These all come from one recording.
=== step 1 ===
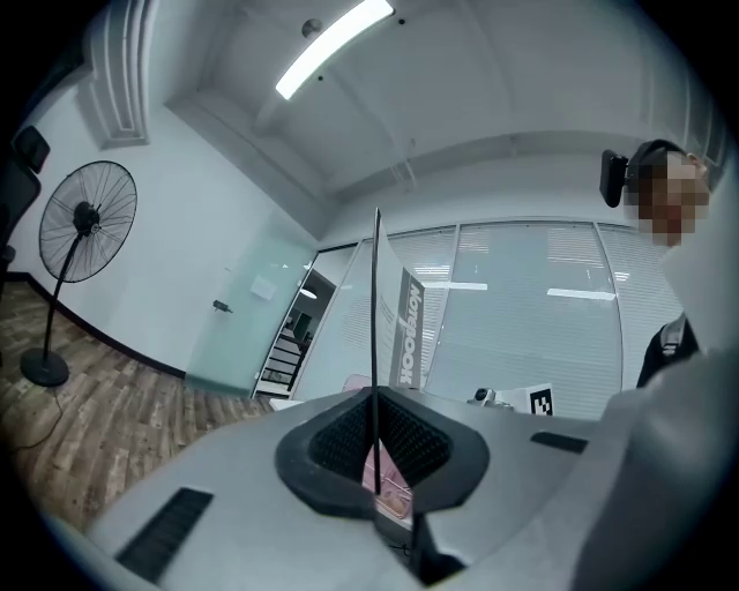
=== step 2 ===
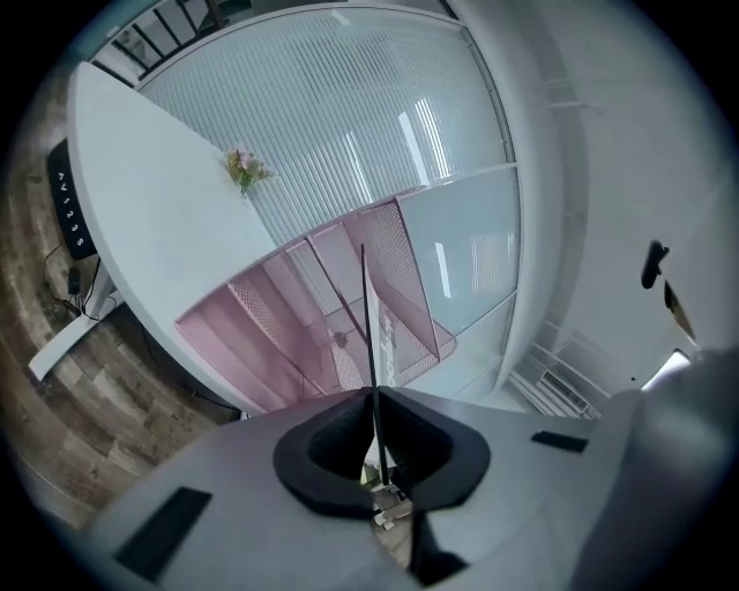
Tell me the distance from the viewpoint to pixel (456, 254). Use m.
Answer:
0.94 meters
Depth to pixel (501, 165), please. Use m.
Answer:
0.78 meters
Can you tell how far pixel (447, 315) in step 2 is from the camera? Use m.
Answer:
1.12 meters
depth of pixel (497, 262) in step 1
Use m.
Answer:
0.97 meters
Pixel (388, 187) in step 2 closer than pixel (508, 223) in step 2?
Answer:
yep
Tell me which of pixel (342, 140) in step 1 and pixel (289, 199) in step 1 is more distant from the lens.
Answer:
pixel (289, 199) in step 1
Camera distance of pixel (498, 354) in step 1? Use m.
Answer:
0.76 meters
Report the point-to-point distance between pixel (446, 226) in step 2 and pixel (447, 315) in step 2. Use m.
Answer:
0.59 meters
